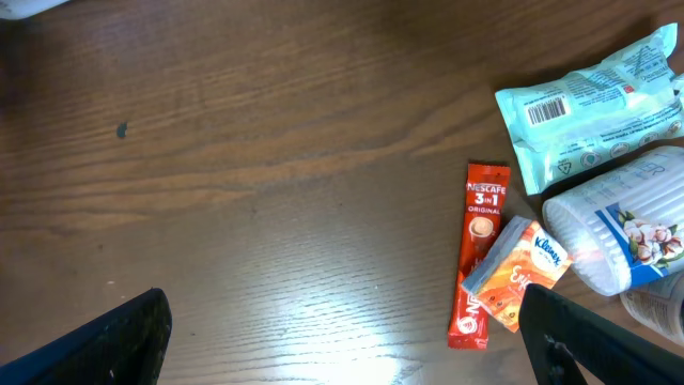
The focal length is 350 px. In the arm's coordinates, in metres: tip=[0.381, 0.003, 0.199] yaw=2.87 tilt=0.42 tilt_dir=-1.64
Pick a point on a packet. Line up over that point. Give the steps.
Packet: pixel (583, 118)
Going straight down, the gripper lands at: (360, 226)
Offset right in the picture ≈ 0.164 m
Offset up in the picture ≈ 0.087 m
Picture right, in the arm's axes = (cos(yaw), sin(yaw)) = (cos(2.87), sin(2.87)) = (-0.963, 0.268)
Picture up, in the arm's axes = (-sin(yaw), cos(yaw)) = (-0.268, -0.963)
Move = offset right × picture right + offset up × picture up = 0.164 × (-0.963, 0.268) + 0.087 × (-0.268, -0.963) = (-0.181, -0.040) m
Target = tip + move = (0.381, 0.003) + (-0.181, -0.040) = (0.200, -0.037) m
Length of the move = √((-0.181)² + (-0.040)²) = 0.185 m
Already lined up (within 0.02 m)? 0.185 ≥ 0.02, so no
